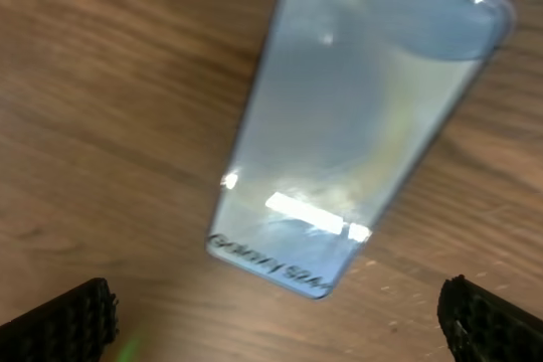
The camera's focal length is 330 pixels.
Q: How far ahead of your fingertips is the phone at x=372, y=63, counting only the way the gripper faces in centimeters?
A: Around 6.3 cm.
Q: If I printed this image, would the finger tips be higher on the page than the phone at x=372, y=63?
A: No.
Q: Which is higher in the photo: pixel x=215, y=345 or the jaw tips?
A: The jaw tips.
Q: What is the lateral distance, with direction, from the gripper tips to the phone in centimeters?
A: Right 4.1 cm.
